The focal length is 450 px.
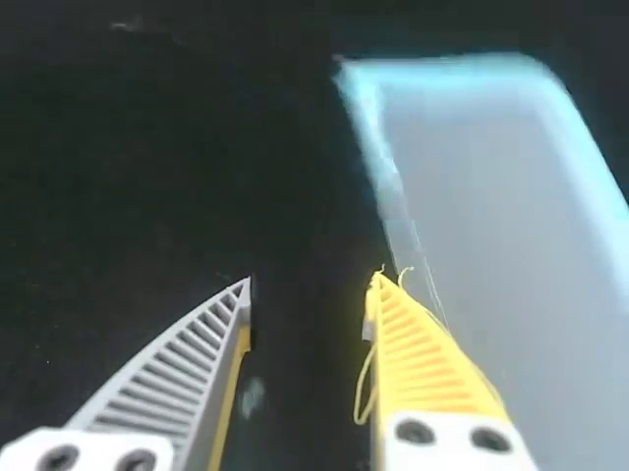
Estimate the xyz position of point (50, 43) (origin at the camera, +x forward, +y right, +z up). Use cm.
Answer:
(25.2, -14.2, 10.5)

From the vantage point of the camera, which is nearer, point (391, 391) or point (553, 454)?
point (391, 391)

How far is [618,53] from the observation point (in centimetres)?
29.9

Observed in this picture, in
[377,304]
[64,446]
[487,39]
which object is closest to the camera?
[64,446]

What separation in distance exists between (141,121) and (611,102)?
0.28m

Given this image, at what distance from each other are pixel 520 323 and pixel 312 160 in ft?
0.43

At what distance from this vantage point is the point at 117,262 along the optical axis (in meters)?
0.20

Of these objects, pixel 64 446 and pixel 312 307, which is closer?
pixel 64 446

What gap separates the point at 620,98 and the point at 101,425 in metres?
0.33

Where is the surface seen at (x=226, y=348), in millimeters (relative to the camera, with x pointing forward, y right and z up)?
(104, -18, -28)

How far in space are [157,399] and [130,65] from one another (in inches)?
8.59

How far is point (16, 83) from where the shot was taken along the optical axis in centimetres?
23.8

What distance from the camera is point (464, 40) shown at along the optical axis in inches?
11.27

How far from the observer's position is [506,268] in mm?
223

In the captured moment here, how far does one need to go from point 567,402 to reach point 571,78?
200mm

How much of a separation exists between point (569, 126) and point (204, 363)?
0.861 ft

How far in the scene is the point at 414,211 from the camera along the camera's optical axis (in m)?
0.23

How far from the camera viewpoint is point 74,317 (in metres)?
0.19

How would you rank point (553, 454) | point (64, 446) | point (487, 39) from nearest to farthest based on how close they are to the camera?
1. point (64, 446)
2. point (553, 454)
3. point (487, 39)

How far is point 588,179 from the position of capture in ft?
0.83

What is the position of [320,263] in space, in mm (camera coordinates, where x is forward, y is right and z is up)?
(213, 8, -16)

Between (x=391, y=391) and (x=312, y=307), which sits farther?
(x=312, y=307)

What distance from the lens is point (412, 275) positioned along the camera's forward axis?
0.708 feet
